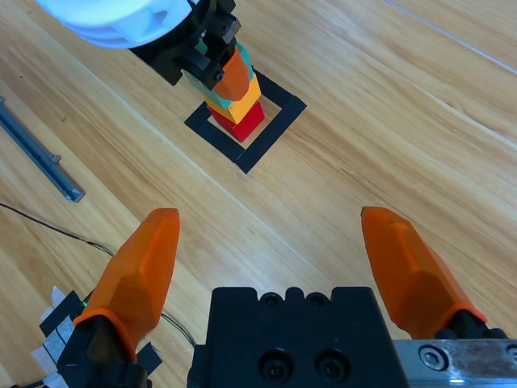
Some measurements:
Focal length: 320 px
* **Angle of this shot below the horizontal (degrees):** 74
